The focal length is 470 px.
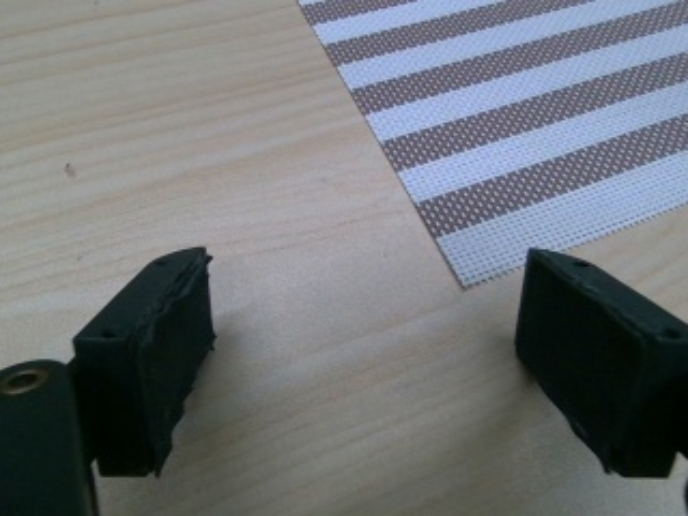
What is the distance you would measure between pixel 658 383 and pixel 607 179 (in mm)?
85

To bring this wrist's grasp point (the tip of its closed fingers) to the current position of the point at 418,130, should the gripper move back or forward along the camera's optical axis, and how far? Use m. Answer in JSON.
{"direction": "forward", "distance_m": 0.023}

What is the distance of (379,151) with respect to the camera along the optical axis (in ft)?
0.437

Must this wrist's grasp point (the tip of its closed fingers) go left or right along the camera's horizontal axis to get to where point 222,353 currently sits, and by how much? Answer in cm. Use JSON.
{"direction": "left", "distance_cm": 3.3}

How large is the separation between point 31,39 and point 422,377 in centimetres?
16.4

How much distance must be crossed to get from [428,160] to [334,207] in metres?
0.031

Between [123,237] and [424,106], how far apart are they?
0.094 metres

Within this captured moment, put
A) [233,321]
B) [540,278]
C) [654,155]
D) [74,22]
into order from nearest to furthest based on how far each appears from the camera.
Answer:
[540,278], [233,321], [654,155], [74,22]

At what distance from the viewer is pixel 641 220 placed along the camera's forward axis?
0.125 metres

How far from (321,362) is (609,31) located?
0.151 m

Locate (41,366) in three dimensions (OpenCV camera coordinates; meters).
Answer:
(-0.042, 0.015, 0.064)

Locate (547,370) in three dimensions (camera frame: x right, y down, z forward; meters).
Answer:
(0.036, 0.020, 0.085)

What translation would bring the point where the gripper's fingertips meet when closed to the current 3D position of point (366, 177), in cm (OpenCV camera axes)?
(0.1, -3.0, 1.5)

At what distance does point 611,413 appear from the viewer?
67mm

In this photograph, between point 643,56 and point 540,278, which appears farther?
point 643,56

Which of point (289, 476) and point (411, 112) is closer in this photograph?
point (289, 476)

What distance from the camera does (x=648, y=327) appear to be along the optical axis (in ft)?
0.207

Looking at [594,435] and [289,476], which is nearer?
[594,435]

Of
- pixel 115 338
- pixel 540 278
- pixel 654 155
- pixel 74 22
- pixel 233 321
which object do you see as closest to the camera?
pixel 115 338

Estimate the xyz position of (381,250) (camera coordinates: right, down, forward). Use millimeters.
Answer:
(9, -2, 118)

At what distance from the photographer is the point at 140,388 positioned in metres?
0.065

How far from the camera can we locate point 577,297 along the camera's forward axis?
0.076m

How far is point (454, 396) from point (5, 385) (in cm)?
8.1

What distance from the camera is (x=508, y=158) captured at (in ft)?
0.437

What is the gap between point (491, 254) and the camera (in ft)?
0.387

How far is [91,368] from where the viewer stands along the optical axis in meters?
0.065

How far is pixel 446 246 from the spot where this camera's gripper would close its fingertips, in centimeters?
2.3
